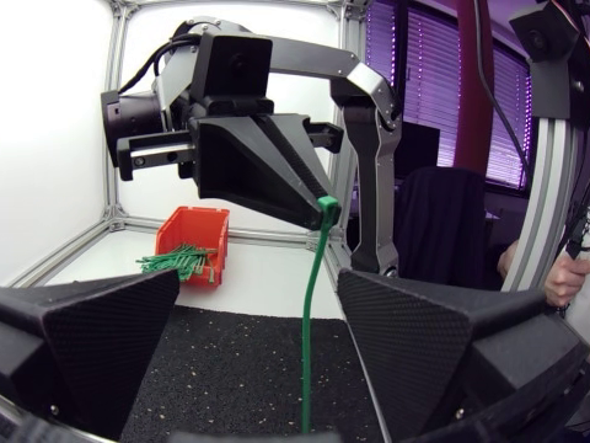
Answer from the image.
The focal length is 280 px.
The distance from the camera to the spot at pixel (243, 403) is 31.7 centimeters.
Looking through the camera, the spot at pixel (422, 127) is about 175.7 centimeters away.
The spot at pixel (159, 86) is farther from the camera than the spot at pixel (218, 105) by 4.6 centimeters.
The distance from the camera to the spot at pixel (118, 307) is 5.8 centimeters.
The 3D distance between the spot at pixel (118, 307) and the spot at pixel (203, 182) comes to 10.6 centimeters.
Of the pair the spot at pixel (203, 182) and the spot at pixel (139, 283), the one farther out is the spot at pixel (203, 182).
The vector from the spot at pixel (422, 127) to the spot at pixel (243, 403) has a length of 195.6 centimeters.
